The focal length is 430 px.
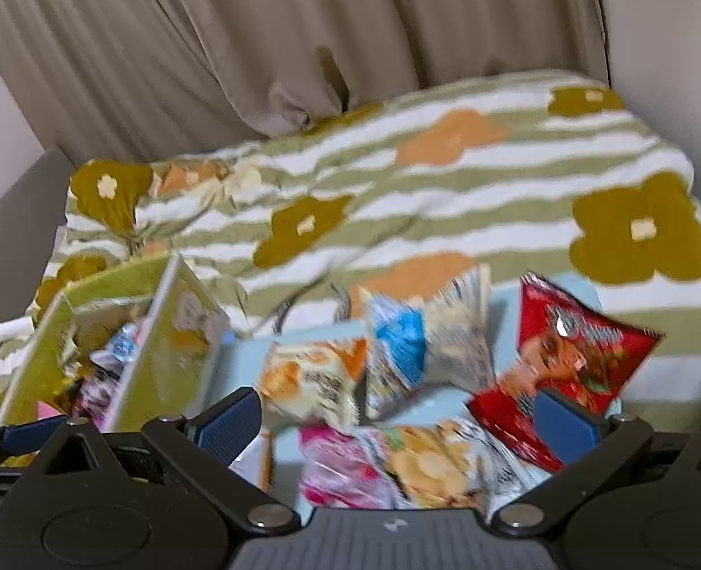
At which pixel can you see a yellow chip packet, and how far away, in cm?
(433,465), 24.5 cm

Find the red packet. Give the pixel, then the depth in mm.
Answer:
[565, 362], 258 mm

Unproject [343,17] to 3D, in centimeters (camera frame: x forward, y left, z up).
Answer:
(114.2, 4.1, 83.2)

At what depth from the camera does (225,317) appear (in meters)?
0.52

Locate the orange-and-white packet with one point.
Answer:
(313, 379)

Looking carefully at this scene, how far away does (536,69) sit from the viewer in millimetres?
1200

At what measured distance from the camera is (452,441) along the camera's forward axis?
0.871 feet

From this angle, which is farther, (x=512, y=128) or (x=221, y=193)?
(x=221, y=193)

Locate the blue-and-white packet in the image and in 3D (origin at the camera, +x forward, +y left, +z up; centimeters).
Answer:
(422,339), at (32.9, -5.6, -4.2)

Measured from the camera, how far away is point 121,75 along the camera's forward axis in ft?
4.29

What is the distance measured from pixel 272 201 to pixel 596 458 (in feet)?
3.60

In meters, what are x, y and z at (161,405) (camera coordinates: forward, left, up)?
(0.375, 0.186, -0.115)

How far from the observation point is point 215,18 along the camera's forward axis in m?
1.10

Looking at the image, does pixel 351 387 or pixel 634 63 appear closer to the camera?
pixel 351 387

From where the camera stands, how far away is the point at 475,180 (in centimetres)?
85.1

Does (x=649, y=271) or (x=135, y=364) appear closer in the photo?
(x=135, y=364)

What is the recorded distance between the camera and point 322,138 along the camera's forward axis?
1197 mm

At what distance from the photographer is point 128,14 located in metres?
1.13

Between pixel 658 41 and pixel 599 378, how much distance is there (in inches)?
40.85

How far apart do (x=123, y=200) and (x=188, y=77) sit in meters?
0.51

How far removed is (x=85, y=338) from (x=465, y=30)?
52.53 inches

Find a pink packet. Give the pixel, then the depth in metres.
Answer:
[336,465], 0.302 metres
